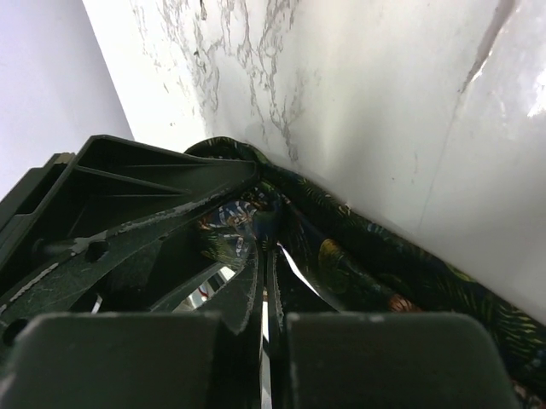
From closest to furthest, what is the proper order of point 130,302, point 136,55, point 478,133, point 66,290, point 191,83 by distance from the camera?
point 478,133, point 66,290, point 130,302, point 191,83, point 136,55

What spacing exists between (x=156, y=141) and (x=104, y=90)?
0.274 metres

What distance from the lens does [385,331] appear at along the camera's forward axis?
3.3 centimetres

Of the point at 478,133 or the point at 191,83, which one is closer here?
the point at 478,133

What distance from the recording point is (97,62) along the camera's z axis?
0.564 meters

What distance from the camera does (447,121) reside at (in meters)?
0.072

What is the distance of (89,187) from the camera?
14.7 cm

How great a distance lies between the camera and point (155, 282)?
0.548ft

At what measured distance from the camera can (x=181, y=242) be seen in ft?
0.602

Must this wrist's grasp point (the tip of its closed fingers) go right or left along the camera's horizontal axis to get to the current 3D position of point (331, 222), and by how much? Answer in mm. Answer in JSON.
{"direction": "right", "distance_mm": 24}

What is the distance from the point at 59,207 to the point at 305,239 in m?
0.098

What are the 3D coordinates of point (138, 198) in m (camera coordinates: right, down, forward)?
(-0.059, -0.003, 0.147)

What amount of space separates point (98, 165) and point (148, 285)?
0.063 m

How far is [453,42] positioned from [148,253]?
163mm

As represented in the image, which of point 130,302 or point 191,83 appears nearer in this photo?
point 130,302

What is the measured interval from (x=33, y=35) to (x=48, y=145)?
18.2 centimetres

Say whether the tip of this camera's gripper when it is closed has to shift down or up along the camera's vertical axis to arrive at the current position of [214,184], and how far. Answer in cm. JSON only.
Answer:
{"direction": "up", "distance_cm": 3.0}

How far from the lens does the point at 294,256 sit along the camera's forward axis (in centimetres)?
13.8

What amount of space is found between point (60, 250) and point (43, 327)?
0.098 meters

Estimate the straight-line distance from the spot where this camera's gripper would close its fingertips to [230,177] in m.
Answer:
0.038

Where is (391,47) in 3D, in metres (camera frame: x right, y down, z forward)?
(0.028, -0.037, 0.076)

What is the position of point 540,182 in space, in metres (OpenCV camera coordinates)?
(0.050, -0.004, 0.061)

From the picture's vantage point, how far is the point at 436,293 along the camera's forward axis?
0.090m

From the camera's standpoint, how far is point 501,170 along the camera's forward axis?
66 mm

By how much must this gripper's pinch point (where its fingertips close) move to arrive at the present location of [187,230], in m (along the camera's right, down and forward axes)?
(-0.045, -0.007, 0.037)

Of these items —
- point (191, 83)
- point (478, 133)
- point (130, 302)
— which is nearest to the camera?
point (478, 133)

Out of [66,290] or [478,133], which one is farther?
[66,290]
